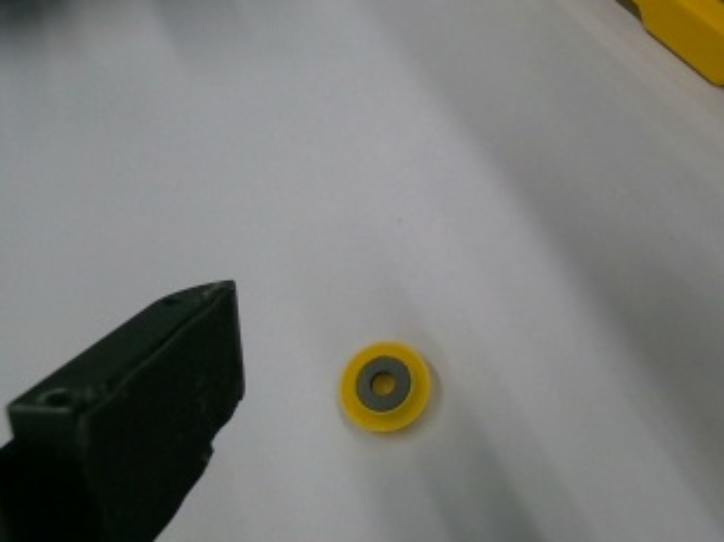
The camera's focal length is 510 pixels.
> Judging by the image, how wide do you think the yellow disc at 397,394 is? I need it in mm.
30 mm
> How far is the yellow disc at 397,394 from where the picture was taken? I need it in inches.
6.5 in
